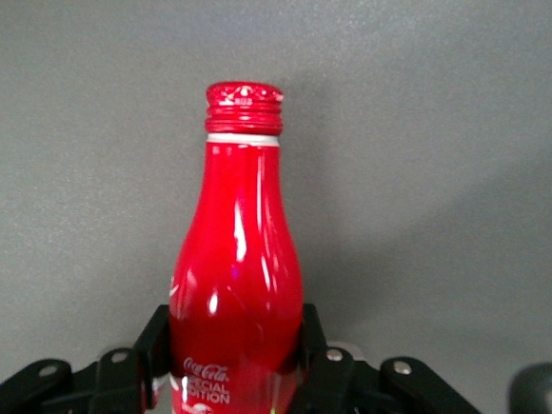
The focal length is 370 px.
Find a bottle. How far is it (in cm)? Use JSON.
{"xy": [236, 290], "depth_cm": 11.7}
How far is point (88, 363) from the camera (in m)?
0.173
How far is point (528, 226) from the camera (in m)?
0.150
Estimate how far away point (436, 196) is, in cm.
15.1
